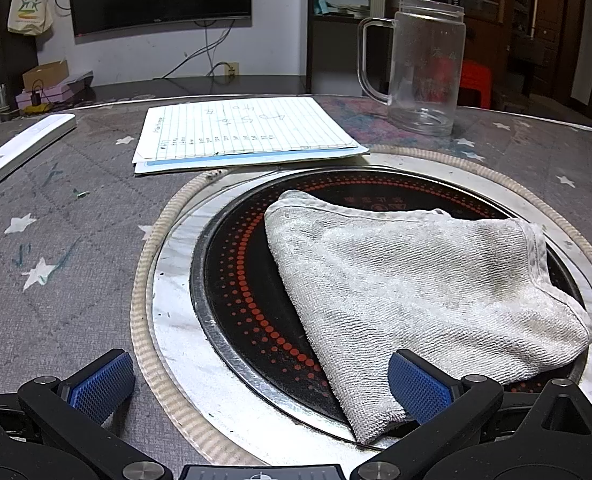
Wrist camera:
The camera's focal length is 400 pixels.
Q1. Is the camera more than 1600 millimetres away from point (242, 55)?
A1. Yes

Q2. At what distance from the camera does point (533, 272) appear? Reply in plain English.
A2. As far as I can tell, point (533, 272) is 182 millimetres from the camera.

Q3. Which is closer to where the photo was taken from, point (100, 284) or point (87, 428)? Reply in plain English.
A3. Of point (100, 284) and point (87, 428), the lower depth value goes to point (87, 428).

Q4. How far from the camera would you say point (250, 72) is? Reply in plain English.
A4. The depth of point (250, 72) is 2152 millimetres.

